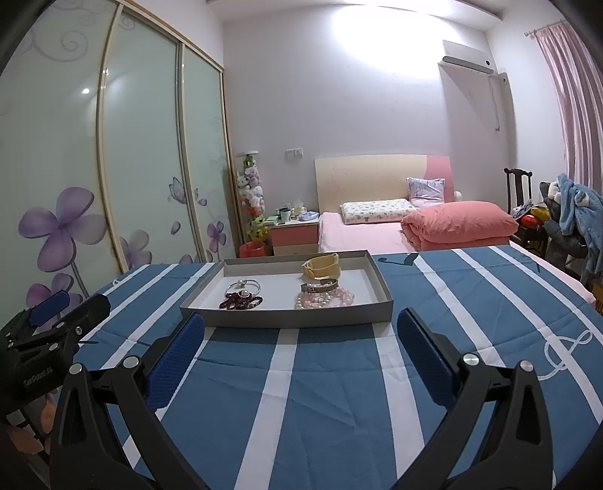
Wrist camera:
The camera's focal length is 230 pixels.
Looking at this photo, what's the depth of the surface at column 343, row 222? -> approximately 1979 mm
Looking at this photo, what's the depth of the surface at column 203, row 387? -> approximately 217 mm
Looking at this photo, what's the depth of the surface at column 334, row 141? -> approximately 2173 mm
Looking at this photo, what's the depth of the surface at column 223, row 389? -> approximately 216 mm
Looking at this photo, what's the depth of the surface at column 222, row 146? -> approximately 2141 mm
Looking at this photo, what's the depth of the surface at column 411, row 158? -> approximately 2073 mm
